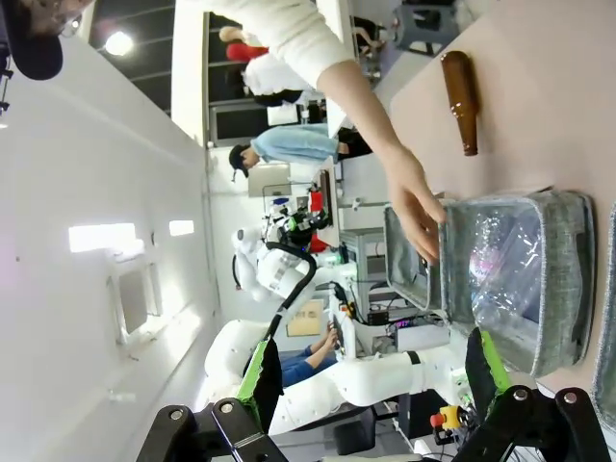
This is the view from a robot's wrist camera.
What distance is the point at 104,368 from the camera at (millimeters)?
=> 2127 mm
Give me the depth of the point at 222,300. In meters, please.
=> 5.878 m
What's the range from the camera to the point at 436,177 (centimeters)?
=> 73.9 cm
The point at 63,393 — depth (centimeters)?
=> 159.3 cm
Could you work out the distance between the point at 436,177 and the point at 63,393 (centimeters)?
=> 217.8 cm
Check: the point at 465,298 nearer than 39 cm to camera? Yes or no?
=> no
